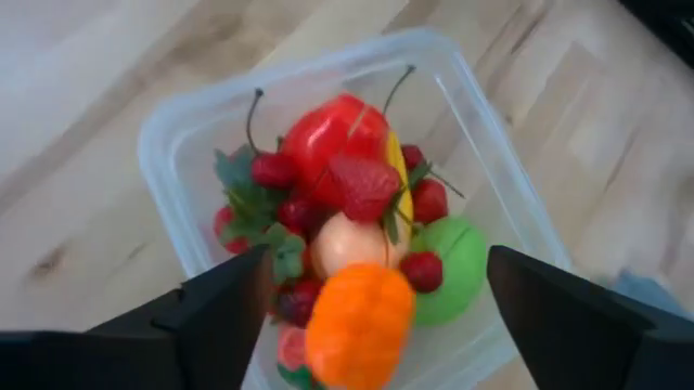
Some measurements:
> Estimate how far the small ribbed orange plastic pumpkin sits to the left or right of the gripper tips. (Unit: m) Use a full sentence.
The side-to-side move that centers the gripper on the small ribbed orange plastic pumpkin is 0.007 metres left.
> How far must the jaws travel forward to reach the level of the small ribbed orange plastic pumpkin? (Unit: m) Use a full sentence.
Counting only the direction the gripper points, the small ribbed orange plastic pumpkin is ahead of the jaw tips by 0.020 metres.
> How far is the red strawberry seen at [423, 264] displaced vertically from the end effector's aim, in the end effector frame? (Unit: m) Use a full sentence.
The gripper's vertical error to the red strawberry seen at [423, 264], expressed in its own frame, is 0.036 metres down.
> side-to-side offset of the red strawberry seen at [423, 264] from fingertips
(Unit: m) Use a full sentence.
Compared with the fingertips, the red strawberry seen at [423, 264] sits off to the side by 0.026 metres right.
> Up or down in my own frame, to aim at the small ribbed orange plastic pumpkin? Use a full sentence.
In my own camera frame, to point at the small ribbed orange plastic pumpkin I have to go down.
